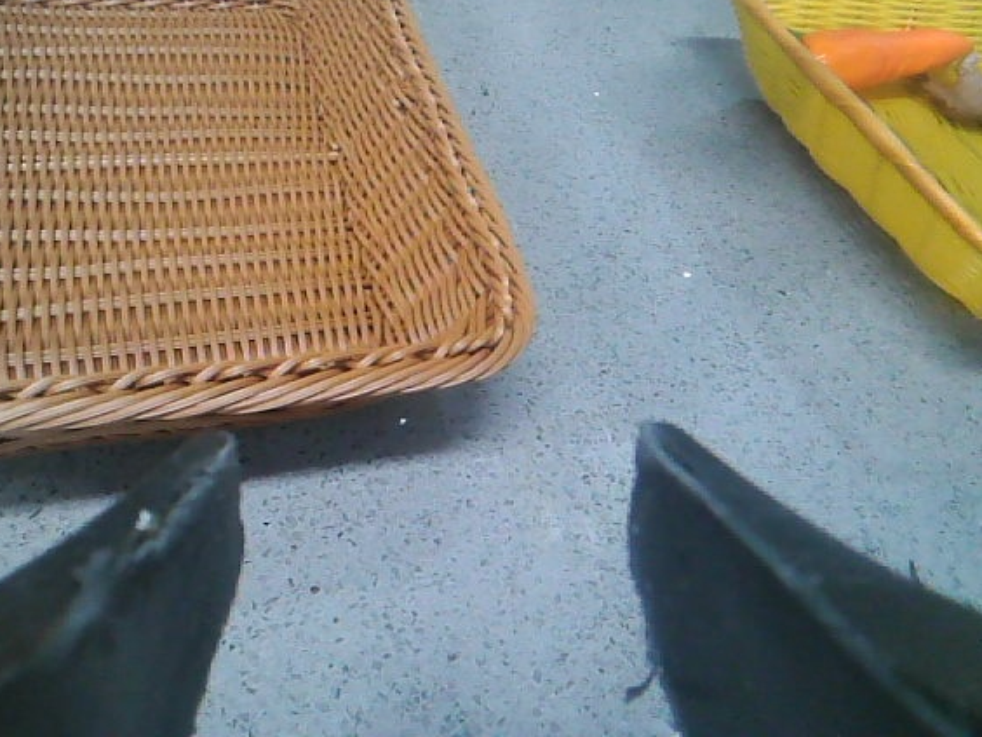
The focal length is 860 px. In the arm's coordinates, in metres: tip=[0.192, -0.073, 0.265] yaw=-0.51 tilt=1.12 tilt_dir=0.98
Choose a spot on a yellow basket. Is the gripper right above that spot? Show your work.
Yellow basket: pixel (914, 169)
Going straight down, the gripper lands: below the picture
Gap right in the picture ~ 0.238 m
Gap up in the picture ~ 0.248 m
Picture right, in the arm's axes = (cos(yaw), sin(yaw)) = (cos(-0.51), sin(-0.51)) = (0.873, -0.488)
Picture up, in the arm's axes = (-sin(yaw), cos(yaw)) = (0.488, 0.873)
Move = gap right * picture right + gap up * picture up = 0.238 * (0.873, -0.488) + 0.248 * (0.488, 0.873) = (0.329, 0.100) m
New position = tip + move = (0.192, -0.073) + (0.329, 0.100) = (0.521, 0.027) m
Length of the move = sqrt(0.329**2 + 0.100**2) = 0.344 m
Lined up (within 0.02 m)? 0.344 >= 0.02, so no
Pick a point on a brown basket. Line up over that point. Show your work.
Brown basket: pixel (187, 196)
Going straight down, the gripper lands: below the picture
Gap right in the picture ~ -0.075 m
Gap up in the picture ~ 0.217 m
Picture right, in the arm's axes = (cos(yaw), sin(yaw)) = (cos(-0.51), sin(-0.51)) = (0.873, -0.488)
Picture up, in the arm's axes = (-sin(yaw), cos(yaw)) = (0.488, 0.873)
Move = gap right * picture right + gap up * picture up = -0.075 * (0.873, -0.488) + 0.217 * (0.488, 0.873) = (0.040, 0.226) m
New position = tip + move = (0.192, -0.073) + (0.040, 0.226) = (0.232, 0.153) m
Length of the move = sqrt(0.040**2 + 0.226**2) = 0.230 m
Lined up to begin with (within 0.02 m)? 0.230 >= 0.02, so no
